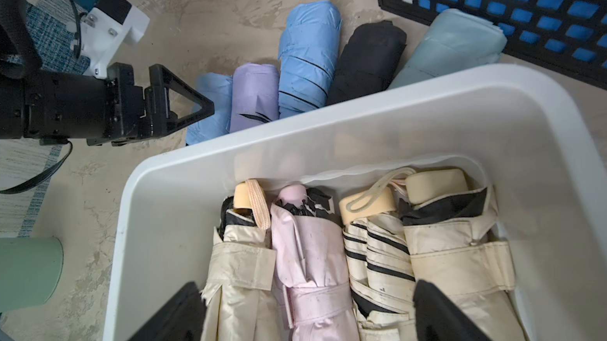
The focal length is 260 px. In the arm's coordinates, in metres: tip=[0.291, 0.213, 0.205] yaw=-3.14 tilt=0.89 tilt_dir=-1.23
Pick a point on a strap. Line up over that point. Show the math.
Strap: at (473, 270)
Spot straight below the gripper: (373, 276)
Error right in the picture ≈ 0.073 m
Error up in the picture ≈ 0.007 m
Picture right, in the arm's axes = (cos(yaw), sin(yaw)) = (cos(-3.14), sin(-3.14)) = (-1.000, -0.002)
Picture up, in the arm's axes = (-sin(yaw), cos(yaw)) = (0.002, -1.000)
Move = error right × picture right + error up × picture up = 0.073 × (-1.000, -0.002) + 0.007 × (0.002, -1.000) = (-0.073, -0.007) m
New position = tip + move = (0.291, 0.213) + (-0.073, -0.007) = (0.218, 0.206) m
Length of the move = √((-0.073)² + (-0.007)²) = 0.073 m
Lined up to begin with (within 0.02 m)? 0.073 ≥ 0.02, so no
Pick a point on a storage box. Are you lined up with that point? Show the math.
Storage box: at (492, 120)
Spot straight below the gripper: (373, 276)
Error right in the picture ≈ 0.089 m
Error up in the picture ≈ 0.088 m
Picture right, in the arm's axes = (cos(yaw), sin(yaw)) = (cos(-3.14), sin(-3.14)) = (-1.000, -0.002)
Picture up, in the arm's axes = (-sin(yaw), cos(yaw)) = (0.002, -1.000)
Move = error right × picture right + error up × picture up = 0.089 × (-1.000, -0.002) + 0.088 × (0.002, -1.000) = (-0.089, -0.088) m
New position = tip + move = (0.291, 0.213) + (-0.089, -0.088) = (0.202, 0.125) m
Length of the move = √((-0.089)² + (-0.088)²) = 0.125 m
Lined up (within 0.02 m)? 0.125 ≥ 0.02, so no
